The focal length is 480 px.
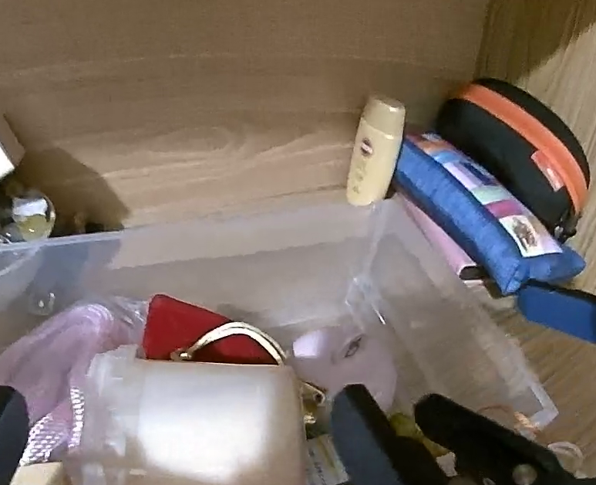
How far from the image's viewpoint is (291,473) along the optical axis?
132 millimetres

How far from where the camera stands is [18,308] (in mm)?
227

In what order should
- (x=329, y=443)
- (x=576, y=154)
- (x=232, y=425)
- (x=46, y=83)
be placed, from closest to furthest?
(x=232, y=425) → (x=329, y=443) → (x=46, y=83) → (x=576, y=154)

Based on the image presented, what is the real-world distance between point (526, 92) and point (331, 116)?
7.72 inches

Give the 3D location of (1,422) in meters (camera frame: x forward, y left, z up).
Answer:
(0.080, 0.060, -0.038)

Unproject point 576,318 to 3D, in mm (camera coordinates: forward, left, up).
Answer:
(166, -115, -27)

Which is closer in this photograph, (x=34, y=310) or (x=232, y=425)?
(x=232, y=425)

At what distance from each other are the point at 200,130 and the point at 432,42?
23.4 centimetres

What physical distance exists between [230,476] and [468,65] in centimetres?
44.5

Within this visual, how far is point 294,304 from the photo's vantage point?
0.31 metres

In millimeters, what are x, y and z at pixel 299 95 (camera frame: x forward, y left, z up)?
(372, -5, 118)

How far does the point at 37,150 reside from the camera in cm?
28.7

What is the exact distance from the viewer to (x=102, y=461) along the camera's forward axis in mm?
115

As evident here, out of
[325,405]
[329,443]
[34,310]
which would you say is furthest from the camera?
[34,310]

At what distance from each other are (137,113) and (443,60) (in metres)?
0.29

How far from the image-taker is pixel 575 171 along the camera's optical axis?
13.09 inches

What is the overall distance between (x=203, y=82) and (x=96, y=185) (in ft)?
0.36

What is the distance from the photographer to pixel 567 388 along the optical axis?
0.30 m

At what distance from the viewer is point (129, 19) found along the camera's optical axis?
0.891 feet

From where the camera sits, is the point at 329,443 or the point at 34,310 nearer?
the point at 329,443

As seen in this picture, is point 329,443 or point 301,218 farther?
point 301,218

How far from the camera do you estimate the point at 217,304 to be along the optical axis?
28.1cm

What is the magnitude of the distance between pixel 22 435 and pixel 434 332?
8.45 inches
